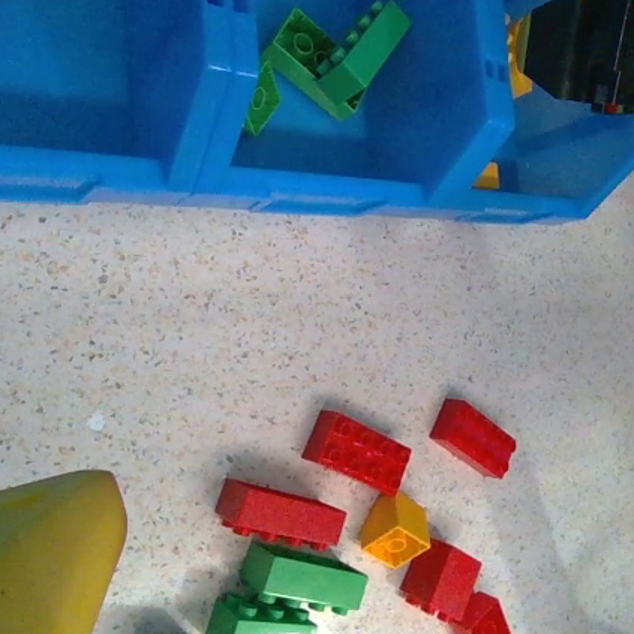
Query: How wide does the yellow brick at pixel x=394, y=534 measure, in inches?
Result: About 1.6 inches.
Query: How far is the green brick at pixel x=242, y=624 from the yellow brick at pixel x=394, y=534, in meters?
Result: About 0.107 meters.
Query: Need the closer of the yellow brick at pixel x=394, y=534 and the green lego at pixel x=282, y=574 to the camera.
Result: The green lego.
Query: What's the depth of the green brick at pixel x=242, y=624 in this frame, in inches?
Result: About 11.3 inches.
